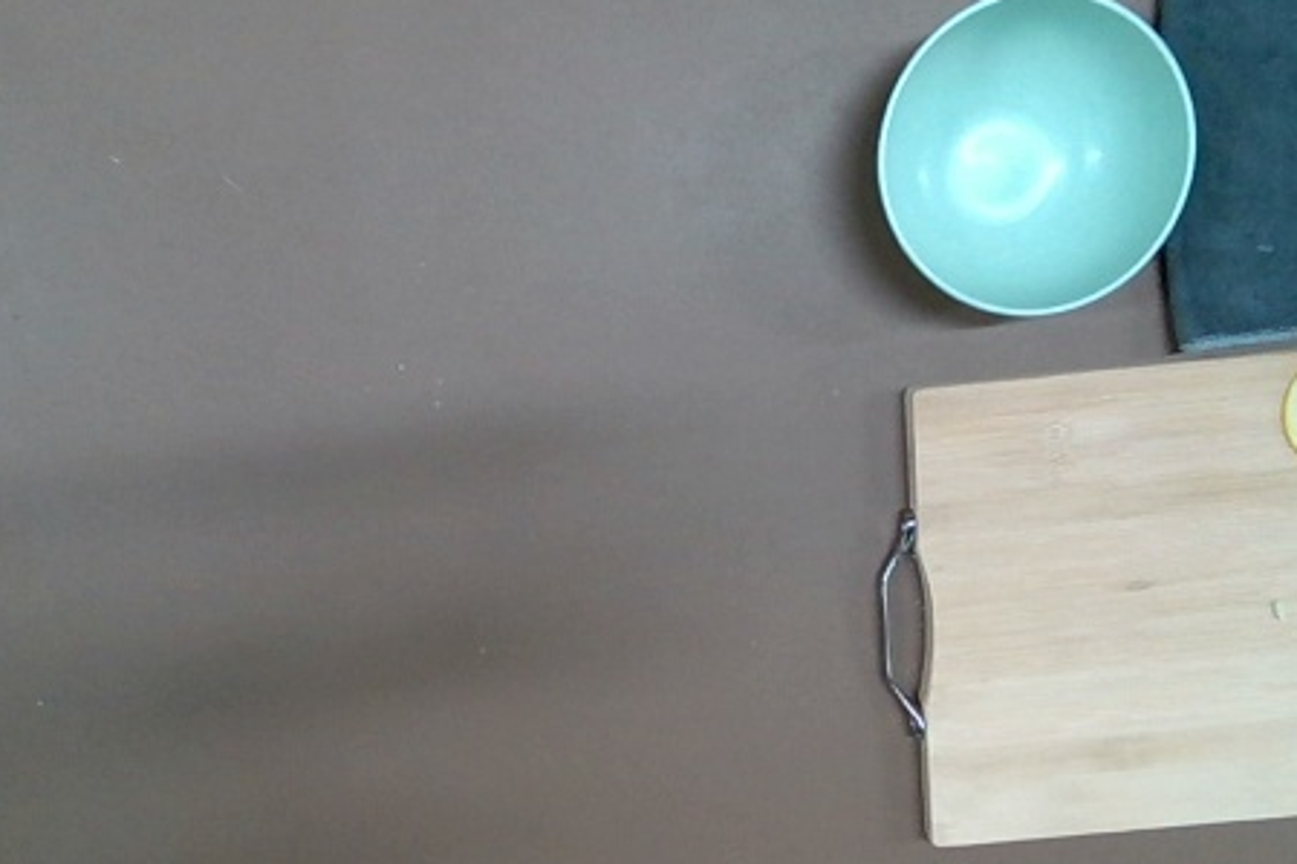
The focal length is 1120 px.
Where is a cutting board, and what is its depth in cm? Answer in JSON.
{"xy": [1171, 605], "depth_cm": 54.5}
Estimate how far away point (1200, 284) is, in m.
0.52
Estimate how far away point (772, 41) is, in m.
0.51
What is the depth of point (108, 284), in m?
0.53
